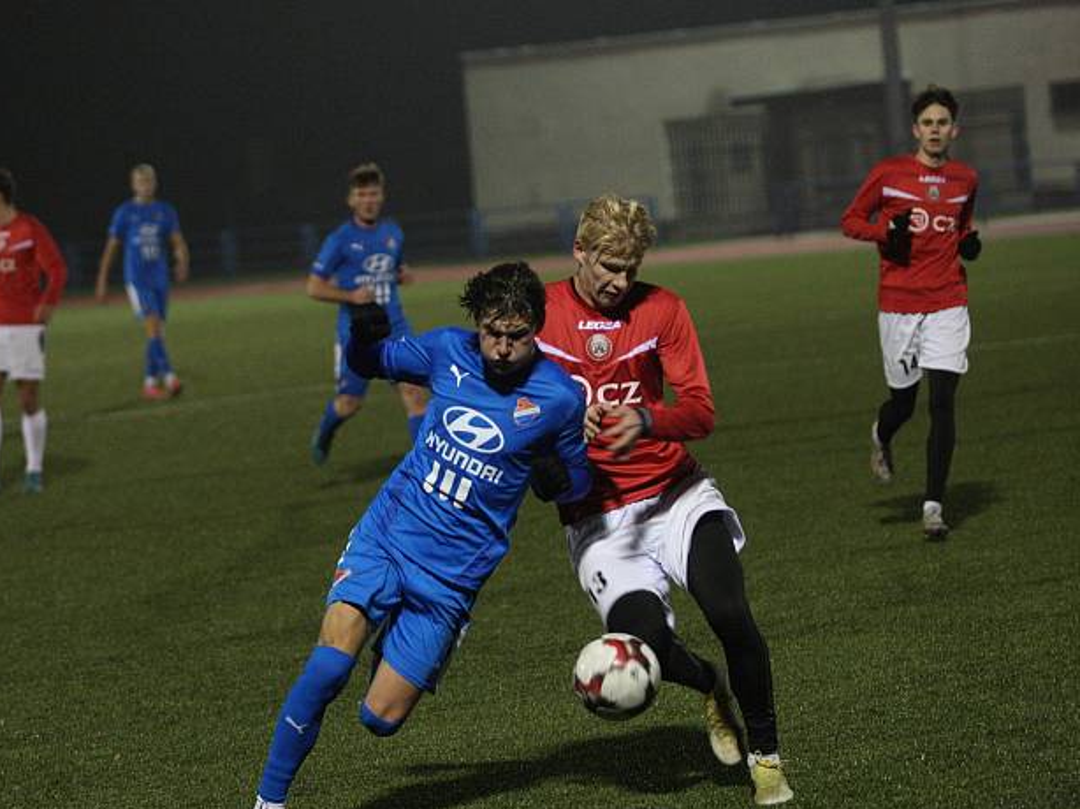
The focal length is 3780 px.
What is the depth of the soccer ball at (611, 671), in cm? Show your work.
Edge pixels: (572, 676), (661, 676)
Actual size ≈ 25.2 cm
Size in pixels = 661 − 572 = 89 px
Depth = focal length × actual size ÷ size in pixels = 3780 × 25.2 ÷ 89 = 1070.3 cm
